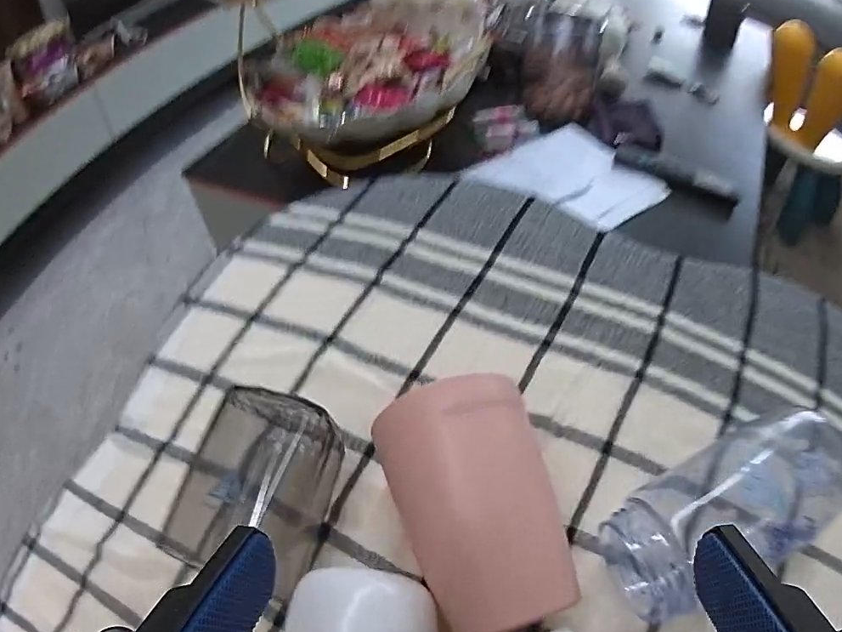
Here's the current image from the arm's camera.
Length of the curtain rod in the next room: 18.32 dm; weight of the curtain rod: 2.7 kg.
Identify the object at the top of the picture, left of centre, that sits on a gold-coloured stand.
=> It is a bowl filled with colourful wrapped items that look like sweets.
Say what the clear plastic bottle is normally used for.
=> holding drinks
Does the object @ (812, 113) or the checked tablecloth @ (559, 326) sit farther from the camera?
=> the object @ (812, 113)
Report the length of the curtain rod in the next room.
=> The curtain rod in the next room is 18.32 dm long.
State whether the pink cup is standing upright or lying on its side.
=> lying on its side
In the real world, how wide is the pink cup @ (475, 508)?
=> 6.7 centimeters
